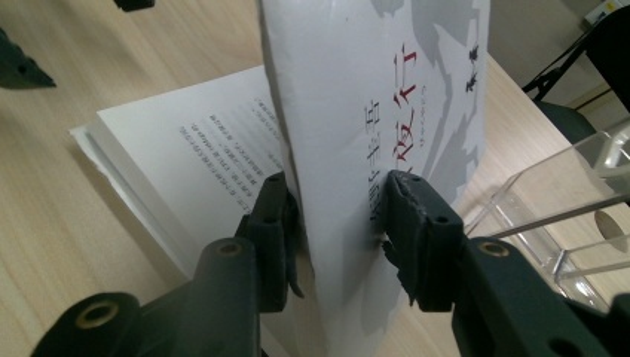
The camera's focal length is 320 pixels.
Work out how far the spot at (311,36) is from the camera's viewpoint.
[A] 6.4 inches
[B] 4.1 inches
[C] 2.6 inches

[C]

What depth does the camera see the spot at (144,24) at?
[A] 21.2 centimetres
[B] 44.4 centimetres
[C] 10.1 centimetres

[A]

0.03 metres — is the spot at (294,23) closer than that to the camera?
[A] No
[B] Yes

[A]

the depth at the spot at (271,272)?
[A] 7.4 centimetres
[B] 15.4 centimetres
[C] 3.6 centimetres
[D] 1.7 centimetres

[A]

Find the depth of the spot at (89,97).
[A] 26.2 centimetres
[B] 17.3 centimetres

[B]

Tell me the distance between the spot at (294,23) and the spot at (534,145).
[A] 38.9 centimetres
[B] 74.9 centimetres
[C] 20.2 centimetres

[A]

